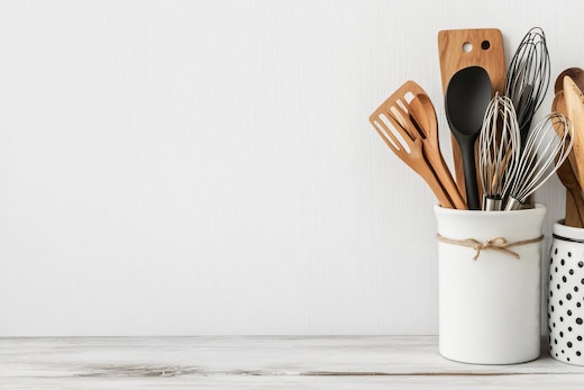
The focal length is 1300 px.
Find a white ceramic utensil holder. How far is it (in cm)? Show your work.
Position in the image: (490, 284)
Edge pixels: (490, 211), (490, 363)
Size in the image = 363 - 211 = 152 px
Physical size ≈ 16.0 cm
Distance from the camera = focal length · physical size / size in the image = 1300 · 16.0 / 152 = 136.8 cm
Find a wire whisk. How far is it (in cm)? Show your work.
Position in the image: (498, 151)
Edge pixels: (492, 210), (503, 96)
Size in the image = √((503 - 492)² + (210 - 96)²) = 115 px
Physical size ≈ 12.2 cm
Distance from the camera = focal length · physical size / size in the image = 1300 · 12.2 / 115 = 137.9 cm
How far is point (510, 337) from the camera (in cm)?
137.2
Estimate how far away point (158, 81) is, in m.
1.48
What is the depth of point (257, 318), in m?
1.50
